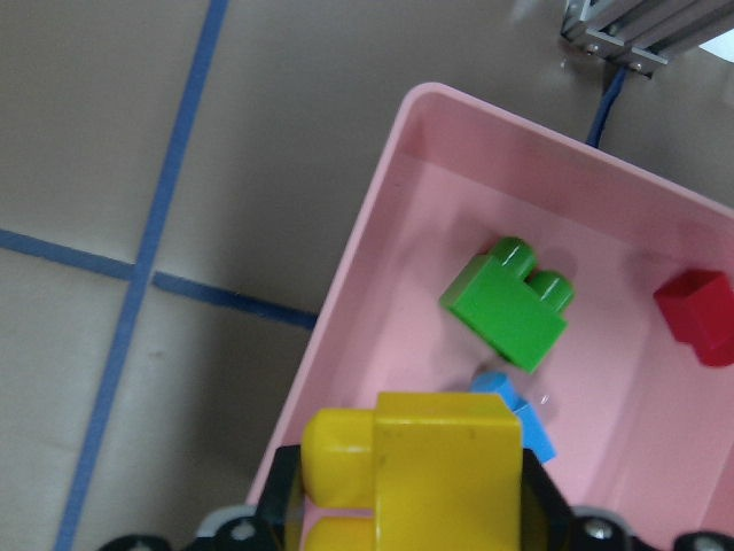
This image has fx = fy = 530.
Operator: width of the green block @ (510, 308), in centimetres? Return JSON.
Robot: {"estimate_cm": 6.2}
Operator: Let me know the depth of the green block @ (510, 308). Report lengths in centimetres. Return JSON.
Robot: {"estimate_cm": 27.8}
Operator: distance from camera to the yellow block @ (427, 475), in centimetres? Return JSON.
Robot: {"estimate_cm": 13.8}
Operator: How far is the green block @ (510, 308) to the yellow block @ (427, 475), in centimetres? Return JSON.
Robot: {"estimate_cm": 15.5}
